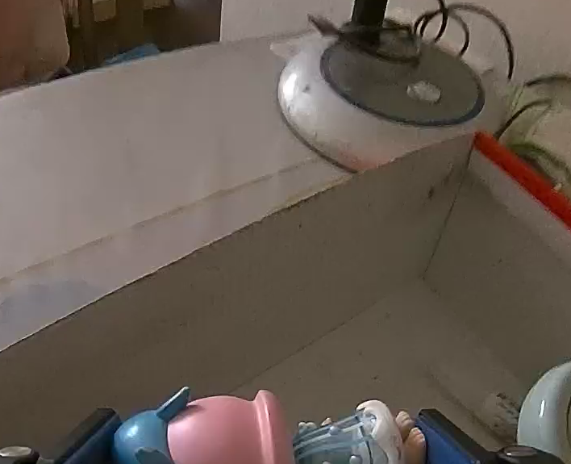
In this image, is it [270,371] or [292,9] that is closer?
[270,371]

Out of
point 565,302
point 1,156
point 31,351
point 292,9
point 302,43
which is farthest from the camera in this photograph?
point 292,9

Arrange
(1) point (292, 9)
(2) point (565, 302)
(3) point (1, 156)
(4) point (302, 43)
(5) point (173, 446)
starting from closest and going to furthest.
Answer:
(5) point (173, 446) < (2) point (565, 302) < (3) point (1, 156) < (4) point (302, 43) < (1) point (292, 9)

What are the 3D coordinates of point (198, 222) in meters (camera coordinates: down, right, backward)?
(-0.006, -0.052, -0.357)

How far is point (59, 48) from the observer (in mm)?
853

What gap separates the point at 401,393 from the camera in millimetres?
290

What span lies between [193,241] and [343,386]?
122 mm

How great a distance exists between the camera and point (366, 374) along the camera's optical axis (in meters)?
0.295

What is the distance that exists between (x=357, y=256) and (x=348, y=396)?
0.230 feet

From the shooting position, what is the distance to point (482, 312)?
0.308 m

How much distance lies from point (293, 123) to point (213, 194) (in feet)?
0.288

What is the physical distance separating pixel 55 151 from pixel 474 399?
0.307m

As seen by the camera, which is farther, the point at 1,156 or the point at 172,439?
the point at 1,156

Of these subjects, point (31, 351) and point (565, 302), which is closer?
point (31, 351)

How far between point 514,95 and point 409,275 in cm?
25.9

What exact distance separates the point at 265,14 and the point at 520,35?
19.51 inches

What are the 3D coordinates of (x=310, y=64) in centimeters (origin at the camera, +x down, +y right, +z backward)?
(-12.7, 2.0, -44.4)

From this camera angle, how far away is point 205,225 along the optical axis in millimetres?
356

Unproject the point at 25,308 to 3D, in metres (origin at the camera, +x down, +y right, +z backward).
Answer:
(0.040, -0.140, -0.300)

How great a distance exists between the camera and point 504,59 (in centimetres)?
58.8

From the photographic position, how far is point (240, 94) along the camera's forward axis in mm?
453

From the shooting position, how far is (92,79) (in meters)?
0.450

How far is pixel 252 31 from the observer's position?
101.1 centimetres
